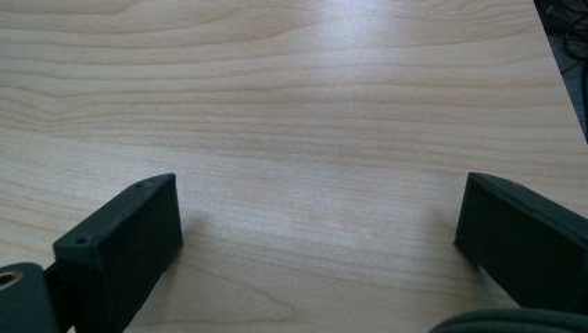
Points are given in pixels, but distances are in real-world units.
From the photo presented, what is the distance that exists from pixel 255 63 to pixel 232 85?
20 millimetres

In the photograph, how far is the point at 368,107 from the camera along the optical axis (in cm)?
15.1

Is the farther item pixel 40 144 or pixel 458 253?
pixel 40 144

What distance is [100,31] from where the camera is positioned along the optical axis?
0.606ft

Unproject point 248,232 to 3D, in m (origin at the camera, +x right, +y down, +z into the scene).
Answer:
(-0.018, 0.027, 0.125)

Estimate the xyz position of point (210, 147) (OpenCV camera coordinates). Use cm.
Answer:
(-4.0, -0.9, 14.4)

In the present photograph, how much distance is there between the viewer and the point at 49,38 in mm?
184

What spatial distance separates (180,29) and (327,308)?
17.3cm

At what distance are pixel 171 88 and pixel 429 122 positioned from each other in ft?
0.440

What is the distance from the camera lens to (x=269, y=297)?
113 mm

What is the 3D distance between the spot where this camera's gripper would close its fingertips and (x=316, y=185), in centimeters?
2.1

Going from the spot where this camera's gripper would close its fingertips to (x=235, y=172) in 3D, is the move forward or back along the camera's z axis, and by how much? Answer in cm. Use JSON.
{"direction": "forward", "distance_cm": 2.5}

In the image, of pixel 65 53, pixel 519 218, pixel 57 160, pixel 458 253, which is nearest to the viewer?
pixel 519 218

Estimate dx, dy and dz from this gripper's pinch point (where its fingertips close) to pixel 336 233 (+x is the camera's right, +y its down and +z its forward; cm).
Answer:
(0.9, 2.1, 1.1)

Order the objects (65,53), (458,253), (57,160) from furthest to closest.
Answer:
1. (65,53)
2. (57,160)
3. (458,253)

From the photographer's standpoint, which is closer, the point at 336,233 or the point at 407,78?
the point at 336,233

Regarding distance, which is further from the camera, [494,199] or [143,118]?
[143,118]

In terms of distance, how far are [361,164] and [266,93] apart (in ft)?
0.201

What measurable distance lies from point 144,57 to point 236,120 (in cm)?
7.3

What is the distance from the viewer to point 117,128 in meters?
0.151

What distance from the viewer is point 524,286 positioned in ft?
0.230

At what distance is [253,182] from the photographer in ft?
0.443

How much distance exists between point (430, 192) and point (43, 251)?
0.540 ft

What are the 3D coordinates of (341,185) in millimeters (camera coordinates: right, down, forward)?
(21, 8, 133)

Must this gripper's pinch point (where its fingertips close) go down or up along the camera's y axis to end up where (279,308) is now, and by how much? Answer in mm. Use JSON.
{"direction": "down", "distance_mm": 46}

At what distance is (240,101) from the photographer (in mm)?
155

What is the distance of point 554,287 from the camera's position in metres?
0.063
